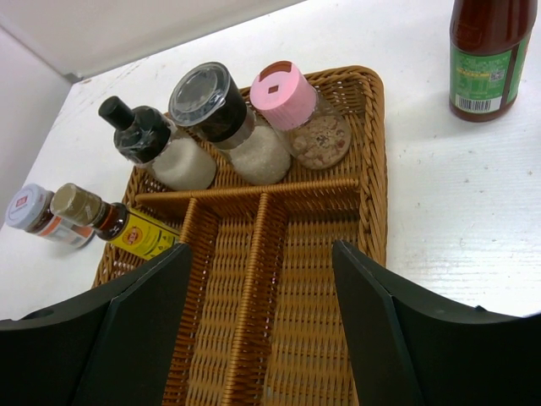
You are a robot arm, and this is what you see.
pixel (214, 157) depth from viewpoint (centimetres): 42
camera-to-pixel (461, 133) distance (centimetres): 31
pixel (279, 53) depth (from camera) (centimetres): 47
viewer distance to pixel (393, 78) (centimetres): 37
distance to pixel (396, 35) minus distance to pixel (129, 143) (centimetres): 6
measured depth of pixel (243, 238) (centimetres): 35
